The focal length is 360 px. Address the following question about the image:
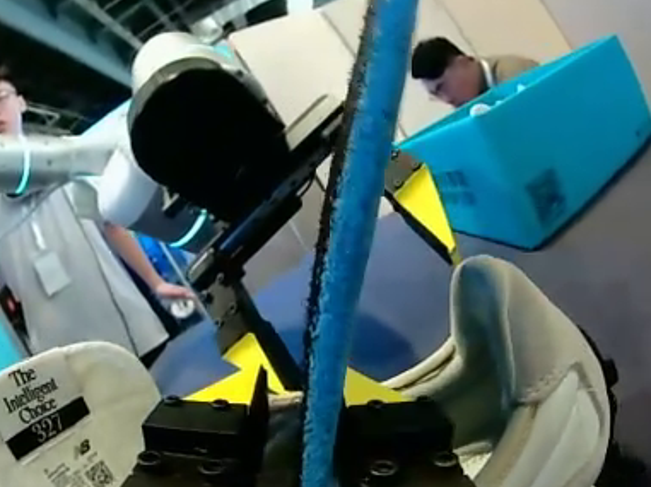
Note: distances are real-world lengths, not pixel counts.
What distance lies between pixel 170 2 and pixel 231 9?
1027mm

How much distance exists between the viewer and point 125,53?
15.326 feet

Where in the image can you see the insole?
(361,156)

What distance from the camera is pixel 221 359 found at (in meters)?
0.539

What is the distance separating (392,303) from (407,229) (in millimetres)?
261

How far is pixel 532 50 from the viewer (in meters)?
1.649

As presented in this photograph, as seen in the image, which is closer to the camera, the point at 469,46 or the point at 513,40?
the point at 513,40

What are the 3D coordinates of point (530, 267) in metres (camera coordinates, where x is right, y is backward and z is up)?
(0.190, -0.295, -0.023)

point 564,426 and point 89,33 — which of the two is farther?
point 89,33

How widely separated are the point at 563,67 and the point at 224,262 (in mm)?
380

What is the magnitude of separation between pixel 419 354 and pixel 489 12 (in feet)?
7.569

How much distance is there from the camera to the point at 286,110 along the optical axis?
6.073 feet

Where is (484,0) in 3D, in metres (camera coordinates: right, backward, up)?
(1.021, -1.703, 1.486)

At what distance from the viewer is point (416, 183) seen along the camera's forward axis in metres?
0.151

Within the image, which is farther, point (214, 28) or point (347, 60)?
point (214, 28)

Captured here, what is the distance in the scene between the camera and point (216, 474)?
6.1 centimetres

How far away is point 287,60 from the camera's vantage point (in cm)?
185.2

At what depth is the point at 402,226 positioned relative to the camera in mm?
686
